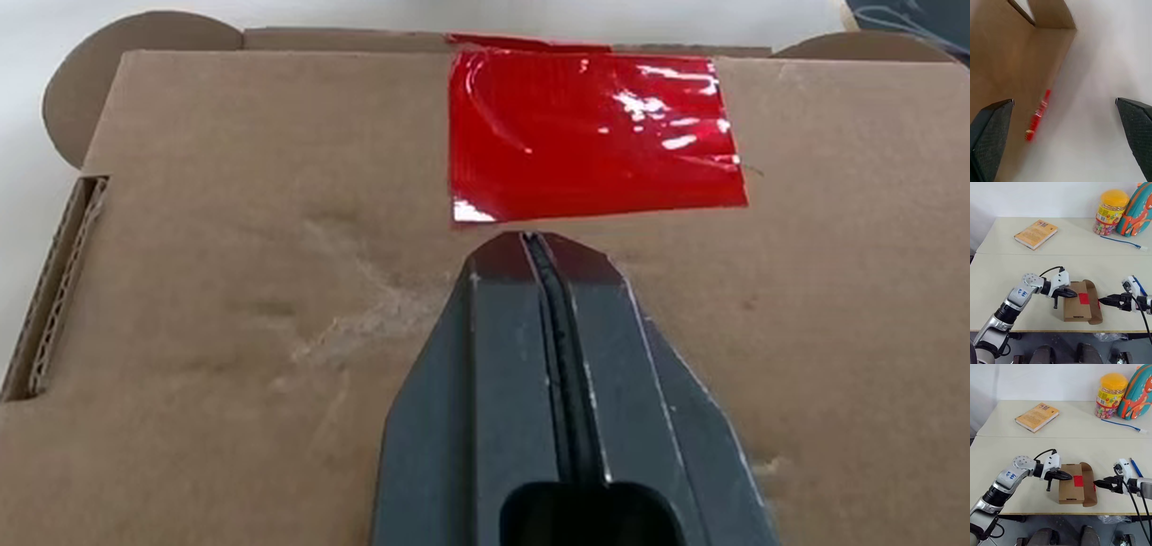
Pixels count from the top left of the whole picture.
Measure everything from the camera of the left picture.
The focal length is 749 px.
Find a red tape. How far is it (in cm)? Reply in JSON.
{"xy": [596, 130], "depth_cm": 12.2}
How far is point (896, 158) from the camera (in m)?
0.12
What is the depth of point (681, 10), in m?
0.23
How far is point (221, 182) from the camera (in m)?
0.11
